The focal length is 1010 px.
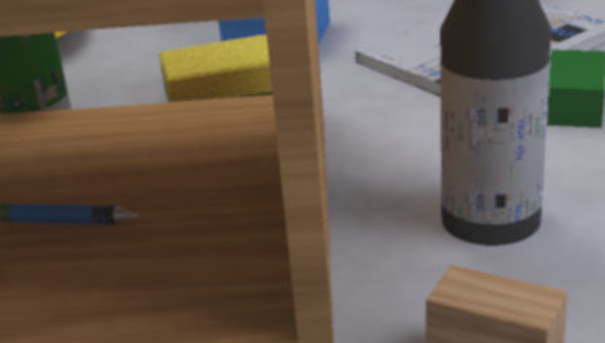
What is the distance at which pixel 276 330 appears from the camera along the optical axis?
50.1 centimetres

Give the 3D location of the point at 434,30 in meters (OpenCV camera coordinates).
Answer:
(0.111, -0.118, 0.852)

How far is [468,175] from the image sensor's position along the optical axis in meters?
0.565

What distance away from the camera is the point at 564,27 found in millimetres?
836

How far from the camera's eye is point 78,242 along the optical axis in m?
0.589

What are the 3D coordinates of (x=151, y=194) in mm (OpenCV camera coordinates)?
(-94, 14, 633)

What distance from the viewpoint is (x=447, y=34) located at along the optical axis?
1.775ft

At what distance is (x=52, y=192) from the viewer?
644 mm

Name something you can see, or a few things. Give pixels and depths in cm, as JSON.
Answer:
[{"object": "marker", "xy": [63, 213], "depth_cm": 60.3}, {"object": "sponge", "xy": [217, 71], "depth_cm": 76.1}, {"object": "block", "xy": [495, 330], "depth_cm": 46.0}]

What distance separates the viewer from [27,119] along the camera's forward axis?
0.744 metres

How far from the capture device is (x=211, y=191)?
2.067ft

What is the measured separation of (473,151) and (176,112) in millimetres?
259
